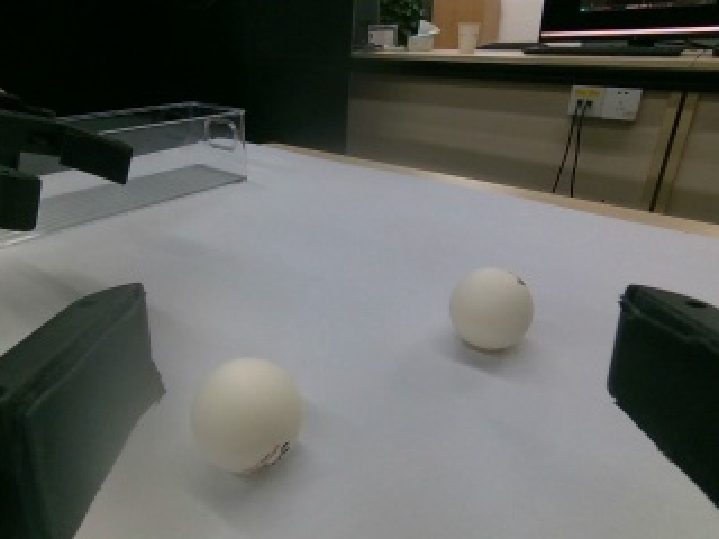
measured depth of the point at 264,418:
0.157 m
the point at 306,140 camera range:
1.172 m
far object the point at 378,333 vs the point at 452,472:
The point at 378,333
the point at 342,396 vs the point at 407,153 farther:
The point at 407,153
